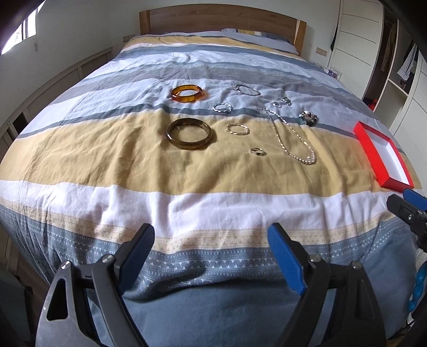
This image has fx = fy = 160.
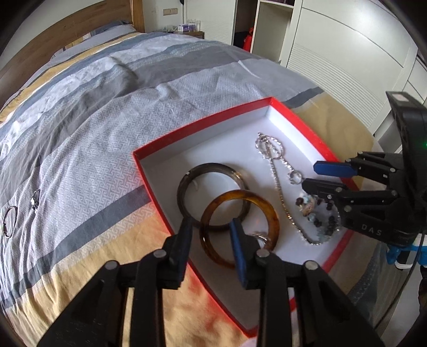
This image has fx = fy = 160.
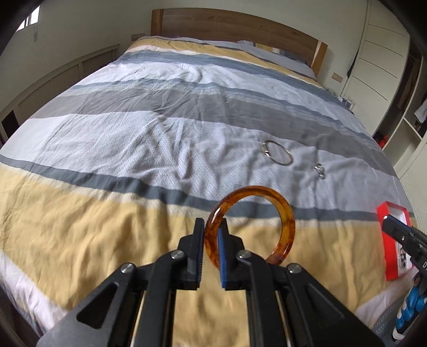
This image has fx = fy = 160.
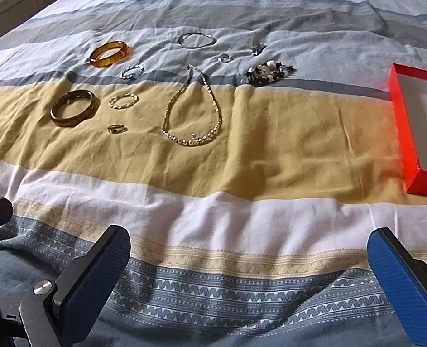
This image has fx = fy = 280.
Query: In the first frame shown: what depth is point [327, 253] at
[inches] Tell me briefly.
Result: I'd estimate 6.1 in.
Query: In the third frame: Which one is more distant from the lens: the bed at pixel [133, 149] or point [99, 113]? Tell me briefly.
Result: Point [99, 113] is the more distant one.
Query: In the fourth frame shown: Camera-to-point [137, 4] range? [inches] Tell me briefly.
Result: 26.6 in.
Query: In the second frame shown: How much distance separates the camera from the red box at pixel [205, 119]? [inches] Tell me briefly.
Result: Maybe 7.0 in.
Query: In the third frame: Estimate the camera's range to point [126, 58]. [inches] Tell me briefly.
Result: The depth is 30.0 in.
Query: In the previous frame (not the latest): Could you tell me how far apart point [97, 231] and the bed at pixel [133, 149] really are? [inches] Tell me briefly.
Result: Straight line: 5.7 in.
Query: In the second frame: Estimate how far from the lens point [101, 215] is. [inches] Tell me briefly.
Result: 5.9 in.
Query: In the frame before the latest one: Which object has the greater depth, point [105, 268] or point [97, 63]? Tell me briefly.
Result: Point [97, 63] is further away.
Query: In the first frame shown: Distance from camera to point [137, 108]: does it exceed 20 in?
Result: no
